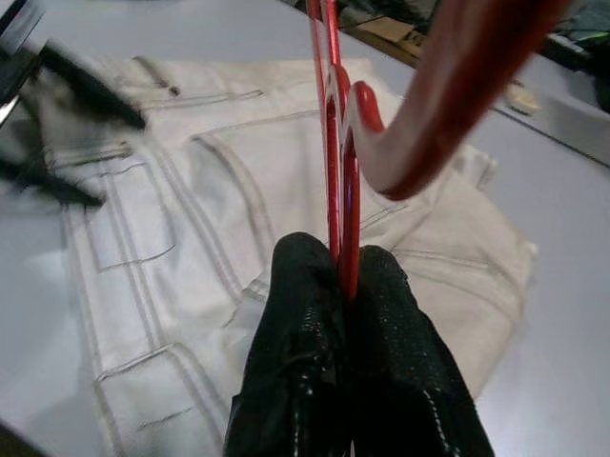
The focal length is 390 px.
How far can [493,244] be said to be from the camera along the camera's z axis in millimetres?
325

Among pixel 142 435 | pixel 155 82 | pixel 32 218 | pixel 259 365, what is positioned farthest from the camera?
pixel 155 82

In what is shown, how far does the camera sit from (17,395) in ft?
0.63

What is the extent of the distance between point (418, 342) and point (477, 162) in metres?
0.39

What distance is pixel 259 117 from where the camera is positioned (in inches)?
14.81

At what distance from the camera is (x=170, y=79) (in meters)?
0.37

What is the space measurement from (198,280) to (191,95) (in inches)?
7.60

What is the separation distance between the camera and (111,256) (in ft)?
0.82

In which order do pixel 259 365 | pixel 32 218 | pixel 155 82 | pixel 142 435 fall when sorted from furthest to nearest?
pixel 155 82 > pixel 32 218 > pixel 142 435 > pixel 259 365

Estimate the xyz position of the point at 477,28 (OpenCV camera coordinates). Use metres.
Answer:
(0.018, -0.020, 0.039)

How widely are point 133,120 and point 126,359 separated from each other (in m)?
0.17

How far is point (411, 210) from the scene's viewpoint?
13.17 inches

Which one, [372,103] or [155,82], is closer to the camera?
[372,103]

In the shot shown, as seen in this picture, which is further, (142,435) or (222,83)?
(222,83)

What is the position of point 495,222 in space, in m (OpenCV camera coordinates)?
(0.174, -0.001, 0.347)

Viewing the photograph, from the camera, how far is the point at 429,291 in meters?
0.27

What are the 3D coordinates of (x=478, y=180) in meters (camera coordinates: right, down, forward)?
(0.180, -0.045, 0.393)

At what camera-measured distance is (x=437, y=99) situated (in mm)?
46

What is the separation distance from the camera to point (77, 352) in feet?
0.70

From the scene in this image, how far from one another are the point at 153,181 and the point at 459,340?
0.772 feet

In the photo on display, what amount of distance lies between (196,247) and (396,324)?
0.22 meters

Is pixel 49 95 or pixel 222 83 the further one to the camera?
pixel 222 83

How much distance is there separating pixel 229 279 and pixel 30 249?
0.416ft
